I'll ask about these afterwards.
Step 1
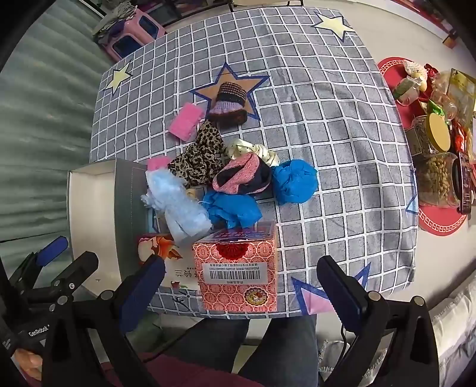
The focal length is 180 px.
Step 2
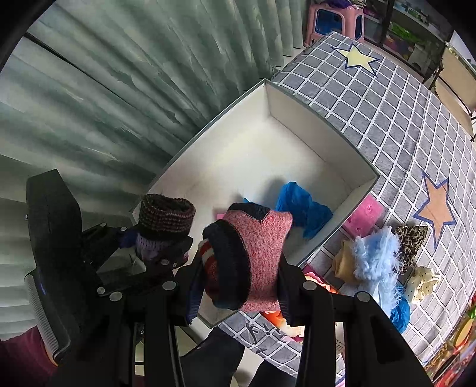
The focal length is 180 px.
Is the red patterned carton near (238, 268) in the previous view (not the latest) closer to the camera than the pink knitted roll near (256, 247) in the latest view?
No.
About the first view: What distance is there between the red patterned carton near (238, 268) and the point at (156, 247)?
About 6.9 in.
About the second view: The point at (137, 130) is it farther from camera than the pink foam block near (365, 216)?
Yes.
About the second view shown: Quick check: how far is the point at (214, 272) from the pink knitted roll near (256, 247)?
About 1.0 in.
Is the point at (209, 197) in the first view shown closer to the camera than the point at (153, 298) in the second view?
No.
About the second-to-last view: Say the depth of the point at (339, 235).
About 10.9 in.
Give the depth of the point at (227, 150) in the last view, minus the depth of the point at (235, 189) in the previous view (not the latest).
2.5 in.
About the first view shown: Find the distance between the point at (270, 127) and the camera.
About 11.7 in.
